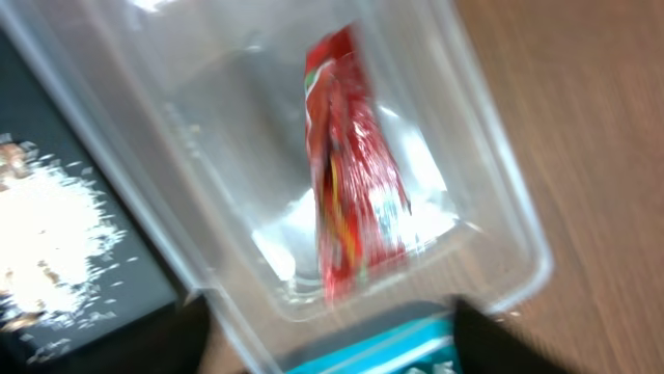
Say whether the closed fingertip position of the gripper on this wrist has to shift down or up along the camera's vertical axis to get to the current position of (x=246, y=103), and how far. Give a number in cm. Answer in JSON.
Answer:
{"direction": "up", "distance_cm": 10.1}

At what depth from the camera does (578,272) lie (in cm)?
31.8

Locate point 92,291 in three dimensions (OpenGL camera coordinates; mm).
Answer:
(-206, -88, -285)

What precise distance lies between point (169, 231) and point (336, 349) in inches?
7.26

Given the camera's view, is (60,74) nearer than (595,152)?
Yes

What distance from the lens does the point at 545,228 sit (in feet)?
1.004

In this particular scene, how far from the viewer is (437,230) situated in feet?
0.974

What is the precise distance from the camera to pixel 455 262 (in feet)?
1.007

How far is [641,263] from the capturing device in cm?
32.0

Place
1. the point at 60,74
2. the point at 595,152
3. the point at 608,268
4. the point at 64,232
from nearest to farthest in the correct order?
the point at 60,74
the point at 64,232
the point at 595,152
the point at 608,268

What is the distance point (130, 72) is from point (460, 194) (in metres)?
0.283

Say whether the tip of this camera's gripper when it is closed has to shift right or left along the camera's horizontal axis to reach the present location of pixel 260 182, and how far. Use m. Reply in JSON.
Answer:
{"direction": "left", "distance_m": 0.059}

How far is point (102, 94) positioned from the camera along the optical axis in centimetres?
25.7

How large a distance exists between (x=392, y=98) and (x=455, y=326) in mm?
219

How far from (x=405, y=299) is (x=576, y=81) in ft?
0.785

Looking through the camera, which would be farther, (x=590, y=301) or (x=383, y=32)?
(x=590, y=301)

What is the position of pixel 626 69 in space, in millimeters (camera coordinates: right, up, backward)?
(247, 101, -282)

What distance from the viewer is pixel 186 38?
0.254 m

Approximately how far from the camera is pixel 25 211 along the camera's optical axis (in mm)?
267

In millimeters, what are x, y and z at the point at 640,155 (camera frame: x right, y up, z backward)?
(274, 29, -298)

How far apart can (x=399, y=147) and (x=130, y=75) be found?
0.218 metres

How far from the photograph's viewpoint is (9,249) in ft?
0.896

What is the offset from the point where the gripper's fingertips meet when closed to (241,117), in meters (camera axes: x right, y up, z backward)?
(-0.073, 0.090, -0.172)

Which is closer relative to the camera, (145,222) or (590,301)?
(145,222)

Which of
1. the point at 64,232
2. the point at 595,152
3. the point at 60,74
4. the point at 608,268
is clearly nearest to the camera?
the point at 60,74

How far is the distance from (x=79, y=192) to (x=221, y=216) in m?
0.113

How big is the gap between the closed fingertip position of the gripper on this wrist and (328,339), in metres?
0.242
